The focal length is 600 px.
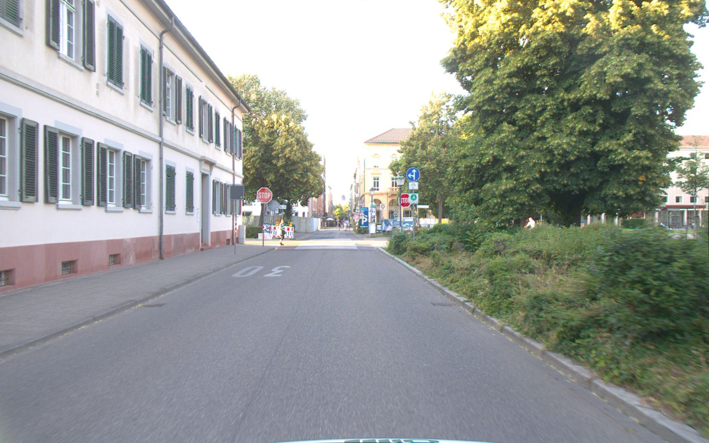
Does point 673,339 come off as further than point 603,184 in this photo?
No

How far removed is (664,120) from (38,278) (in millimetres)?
24951

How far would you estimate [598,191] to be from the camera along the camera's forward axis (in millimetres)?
25208

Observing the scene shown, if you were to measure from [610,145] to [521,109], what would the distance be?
393cm

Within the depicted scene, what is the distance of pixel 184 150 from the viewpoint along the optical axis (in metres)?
24.5

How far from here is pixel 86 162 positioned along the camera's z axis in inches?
592

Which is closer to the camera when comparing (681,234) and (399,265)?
(681,234)

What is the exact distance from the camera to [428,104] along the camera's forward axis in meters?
68.4

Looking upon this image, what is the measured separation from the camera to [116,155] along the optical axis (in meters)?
17.6

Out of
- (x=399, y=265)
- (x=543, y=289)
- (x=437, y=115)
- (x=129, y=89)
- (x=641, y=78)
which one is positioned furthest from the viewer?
(x=437, y=115)

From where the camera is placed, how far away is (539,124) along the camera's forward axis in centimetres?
2519

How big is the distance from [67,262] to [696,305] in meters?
13.1

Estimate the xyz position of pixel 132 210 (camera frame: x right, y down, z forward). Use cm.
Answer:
(-710, -22, 1853)

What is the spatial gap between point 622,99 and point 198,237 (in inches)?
739

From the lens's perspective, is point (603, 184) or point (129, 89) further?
point (603, 184)

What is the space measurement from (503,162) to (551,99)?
11.1 feet

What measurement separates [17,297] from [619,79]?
2085 centimetres

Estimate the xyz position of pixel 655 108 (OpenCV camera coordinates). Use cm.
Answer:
(1158, -410, 2342)

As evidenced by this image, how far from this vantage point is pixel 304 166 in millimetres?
53079

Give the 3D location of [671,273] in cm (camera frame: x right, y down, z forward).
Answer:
(284, 48, 545)

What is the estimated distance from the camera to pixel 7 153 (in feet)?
39.1

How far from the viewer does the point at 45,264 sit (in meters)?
13.0

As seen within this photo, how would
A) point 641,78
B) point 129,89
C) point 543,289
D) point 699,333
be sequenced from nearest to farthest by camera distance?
point 699,333 → point 543,289 → point 129,89 → point 641,78
